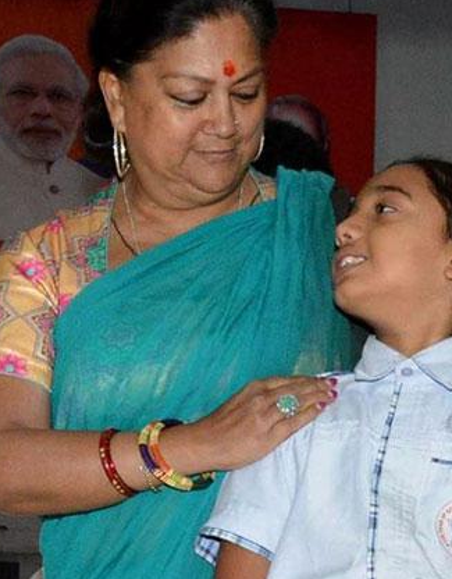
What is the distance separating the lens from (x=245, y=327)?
7.72ft

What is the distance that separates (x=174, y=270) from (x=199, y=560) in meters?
0.38

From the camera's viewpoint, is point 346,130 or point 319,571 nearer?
point 319,571

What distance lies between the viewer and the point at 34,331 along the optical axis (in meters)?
2.37

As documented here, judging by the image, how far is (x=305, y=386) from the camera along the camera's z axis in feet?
7.21

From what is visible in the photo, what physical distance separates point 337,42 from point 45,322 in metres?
3.36

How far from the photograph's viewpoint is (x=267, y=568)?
215 centimetres

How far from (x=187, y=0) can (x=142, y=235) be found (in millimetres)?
320

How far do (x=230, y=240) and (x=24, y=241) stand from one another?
273 millimetres

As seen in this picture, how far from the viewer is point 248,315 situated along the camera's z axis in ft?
7.77

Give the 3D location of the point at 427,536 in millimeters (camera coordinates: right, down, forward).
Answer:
(228, 279, 2076)

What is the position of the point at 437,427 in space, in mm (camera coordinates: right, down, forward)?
(245, 160, 2130)

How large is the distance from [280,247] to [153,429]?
33 cm

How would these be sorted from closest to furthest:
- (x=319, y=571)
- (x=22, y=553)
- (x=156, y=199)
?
(x=319, y=571), (x=156, y=199), (x=22, y=553)

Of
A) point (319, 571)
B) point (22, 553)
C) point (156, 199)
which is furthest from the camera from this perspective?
point (22, 553)

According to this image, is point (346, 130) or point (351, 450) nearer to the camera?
point (351, 450)

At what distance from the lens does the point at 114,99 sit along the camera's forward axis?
2.47 meters

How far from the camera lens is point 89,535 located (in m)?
2.34

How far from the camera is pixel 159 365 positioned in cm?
234

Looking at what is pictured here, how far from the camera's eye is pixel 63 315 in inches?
93.8

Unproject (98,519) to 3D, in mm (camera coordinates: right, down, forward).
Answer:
(-162, 292, 2340)

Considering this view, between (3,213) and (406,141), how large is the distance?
4.09 ft

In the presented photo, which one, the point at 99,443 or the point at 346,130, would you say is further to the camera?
the point at 346,130
